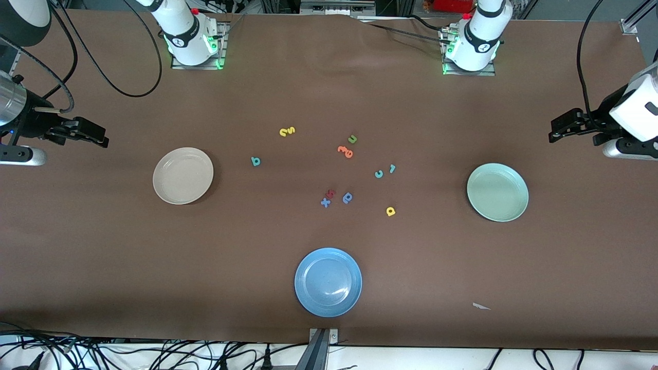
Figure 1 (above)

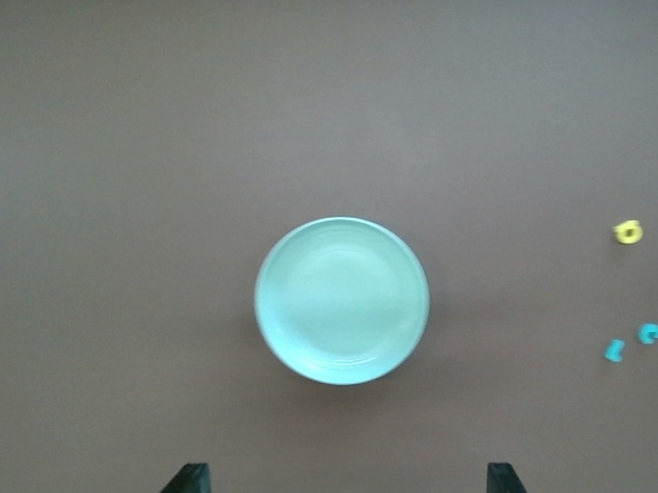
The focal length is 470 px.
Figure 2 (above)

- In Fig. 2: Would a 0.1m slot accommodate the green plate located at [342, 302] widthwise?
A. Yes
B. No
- B
